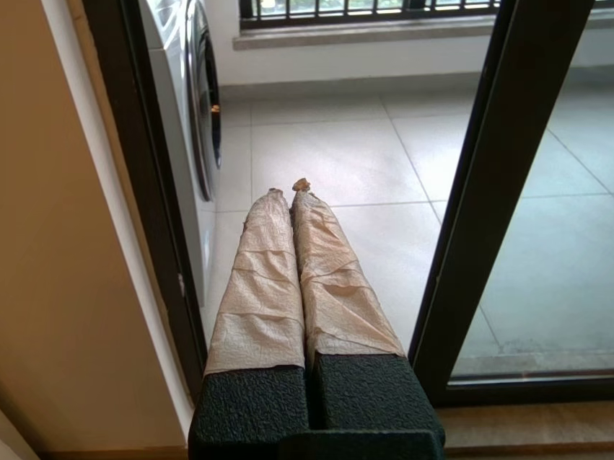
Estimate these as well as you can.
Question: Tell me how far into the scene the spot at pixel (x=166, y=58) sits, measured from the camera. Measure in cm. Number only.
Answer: 82.7

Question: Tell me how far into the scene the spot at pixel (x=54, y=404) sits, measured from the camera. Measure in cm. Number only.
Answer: 80.3

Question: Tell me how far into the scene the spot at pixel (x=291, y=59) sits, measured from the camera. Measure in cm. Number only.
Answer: 235.5

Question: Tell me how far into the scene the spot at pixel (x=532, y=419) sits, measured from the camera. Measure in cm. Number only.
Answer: 105.9

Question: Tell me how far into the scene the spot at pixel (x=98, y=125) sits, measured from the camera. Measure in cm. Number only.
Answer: 50.7

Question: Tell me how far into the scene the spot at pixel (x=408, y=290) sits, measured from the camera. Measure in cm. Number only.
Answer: 139.0

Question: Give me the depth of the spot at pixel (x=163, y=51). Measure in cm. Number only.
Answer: 81.0

